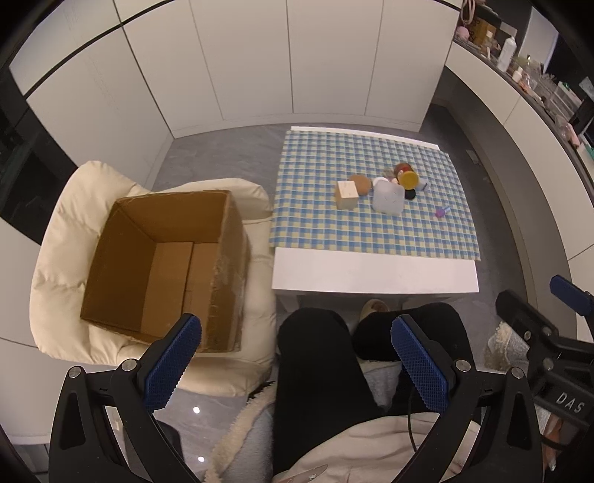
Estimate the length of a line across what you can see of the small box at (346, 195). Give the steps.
True span ~ 7.0 cm
Edge pixels: (345, 181), (347, 209)
Span in pixels = sqrt((347 - 345)**2 + (209 - 181)**2) = 28 px
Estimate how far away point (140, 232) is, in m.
0.495
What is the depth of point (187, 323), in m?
0.094
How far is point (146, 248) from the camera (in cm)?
52.8
